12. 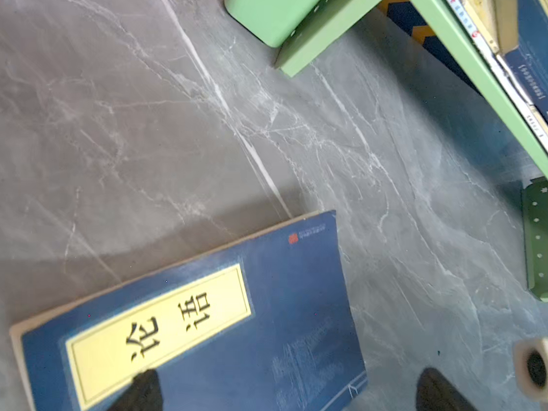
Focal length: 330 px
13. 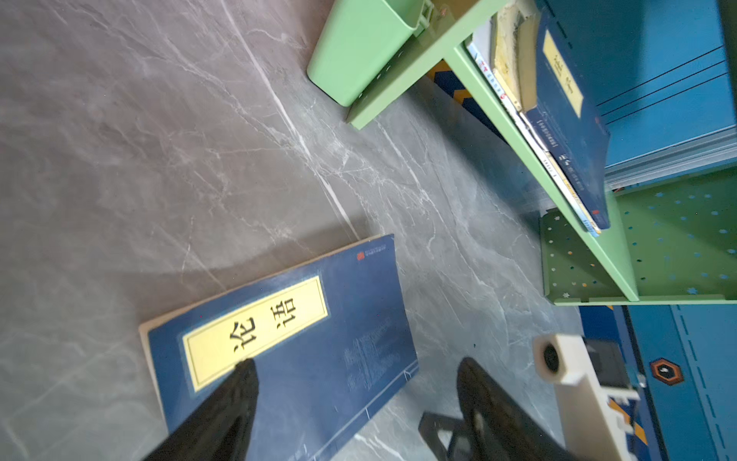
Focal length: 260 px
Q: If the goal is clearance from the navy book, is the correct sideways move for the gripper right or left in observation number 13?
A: left
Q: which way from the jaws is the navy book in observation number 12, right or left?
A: right
